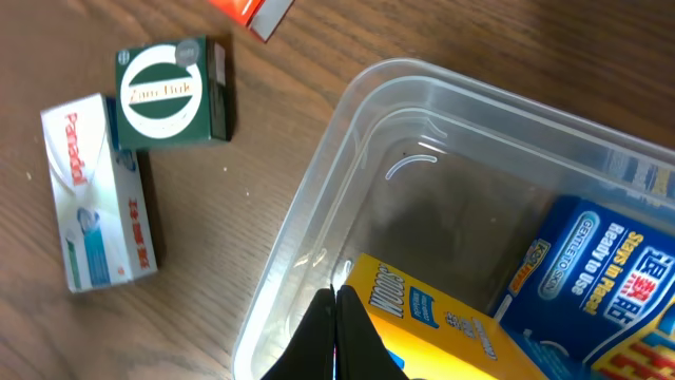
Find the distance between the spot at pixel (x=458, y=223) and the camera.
Roughly 7.7 inches.
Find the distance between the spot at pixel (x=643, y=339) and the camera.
Roughly 6.0 inches.
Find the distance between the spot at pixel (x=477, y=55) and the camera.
Roughly 7.7 inches.
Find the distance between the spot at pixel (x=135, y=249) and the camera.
Roughly 8.6 inches.
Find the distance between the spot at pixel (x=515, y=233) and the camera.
Roughly 7.5 inches.
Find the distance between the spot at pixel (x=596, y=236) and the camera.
Roughly 6.1 inches.
